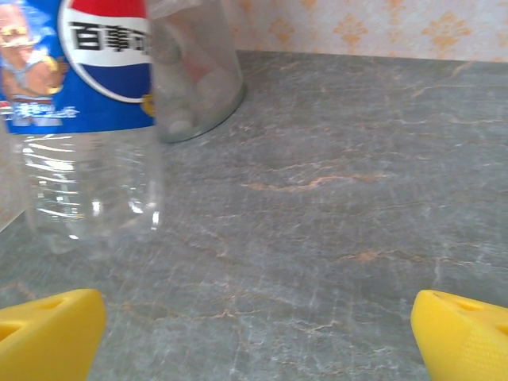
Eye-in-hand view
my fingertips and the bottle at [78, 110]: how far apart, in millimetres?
approx. 109 mm
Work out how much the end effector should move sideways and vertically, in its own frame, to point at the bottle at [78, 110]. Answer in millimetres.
left: 77 mm, up: 45 mm
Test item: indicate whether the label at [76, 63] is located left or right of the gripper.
left
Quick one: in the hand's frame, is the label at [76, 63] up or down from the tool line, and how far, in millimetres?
up: 63 mm
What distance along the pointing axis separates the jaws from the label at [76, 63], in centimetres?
approx. 6.6 cm
